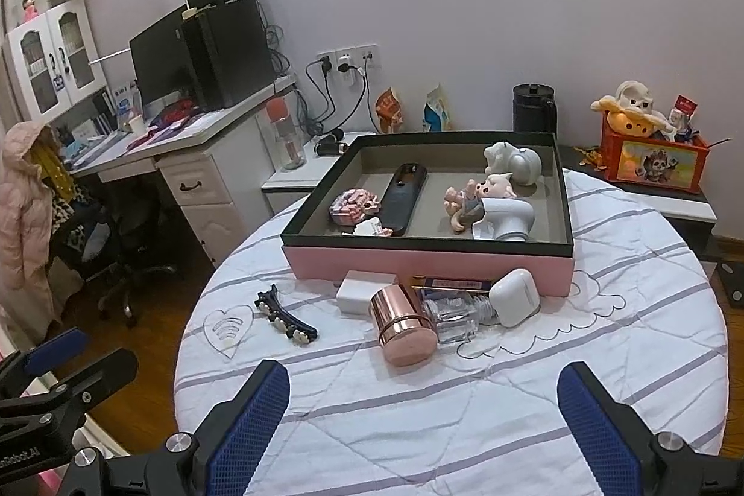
In a depth image where larger numbers mean farther from the camera, which would have the smaller value, the dark monitor or the black hair clip? the black hair clip
Under the rule 'ignore the black kettle unless it is the nearer of it and the rose-gold cylinder located at [404, 330] to the lens', is the black kettle ignored? yes
Which way in the image should the black hair clip be dragged so it ends up nearer the rose-gold cylinder located at [404, 330], left or right? right
If a portrait-mode effect kept the foreground crisp and blurred the background, which of the dark monitor or the black hair clip would end up blurrier? the dark monitor
Raising the minimum range of a depth filter until one of the black kettle or the white charger plug is dropped, which goes first? the white charger plug
In the picture, if the white charger plug slid a little to the left, would the sideways gap between the white charger plug and the black kettle widen? yes
